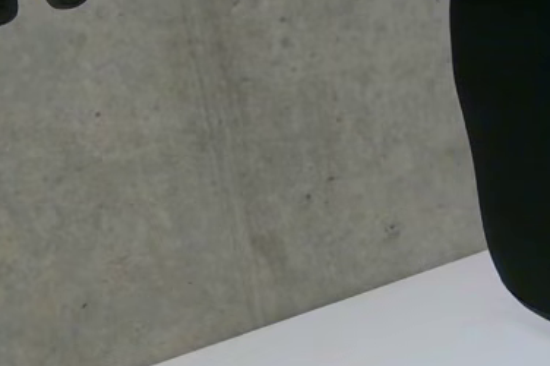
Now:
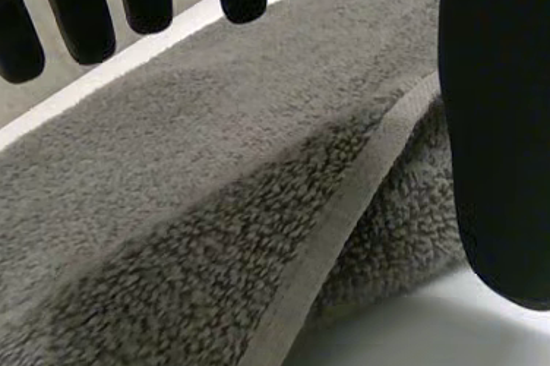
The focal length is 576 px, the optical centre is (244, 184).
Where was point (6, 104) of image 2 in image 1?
[192, 336]
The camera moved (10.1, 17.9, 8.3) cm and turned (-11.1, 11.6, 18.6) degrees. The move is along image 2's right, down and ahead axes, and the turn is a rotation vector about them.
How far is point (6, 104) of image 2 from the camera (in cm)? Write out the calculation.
Match in image 1: (192, 336)
Lens distortion: small
With the camera's turn undone = (192, 336) rotated by (11.1, -11.6, -18.6) degrees = (110, 253)
Disparity in y = 253 - 104 = 149 px
Pixels from centre = 253 - 184 = 69 px
Depth = (focal length * move down - pixels from centre * move ahead) / disparity = (576 * 17.9 - 69 * 8.3) / 149 = (10310.4 - 572.7) / 149 = 9737.7 / 149 = 65.4 cm
